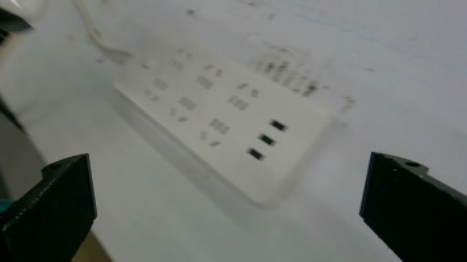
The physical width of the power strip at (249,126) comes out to 83 mm.
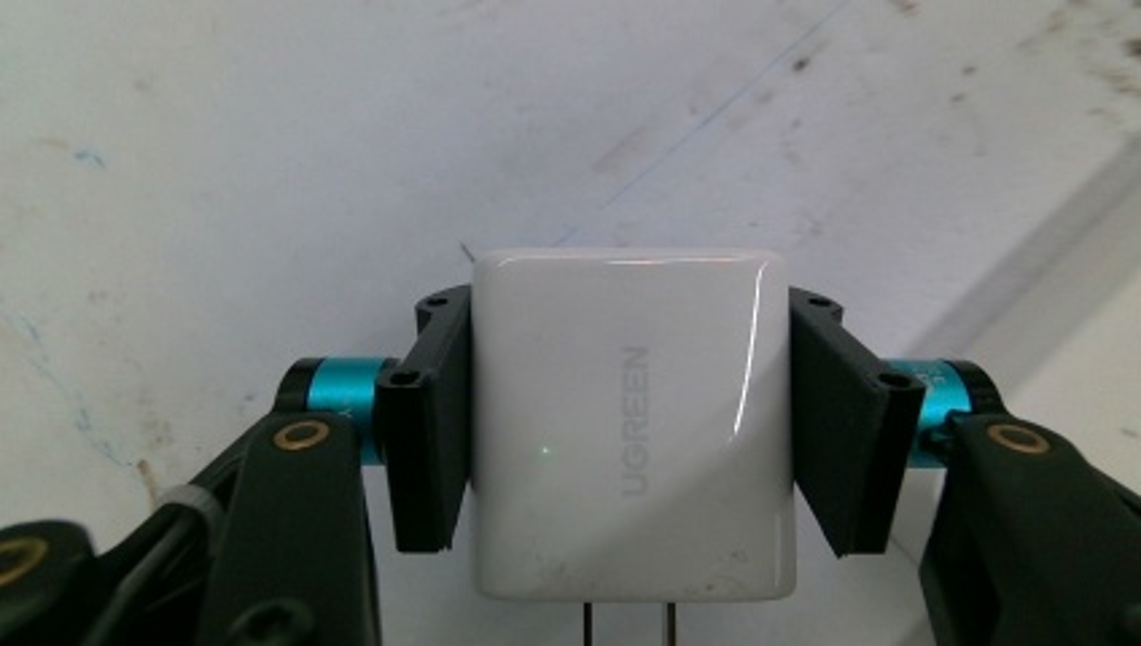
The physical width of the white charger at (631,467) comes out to 47 mm.
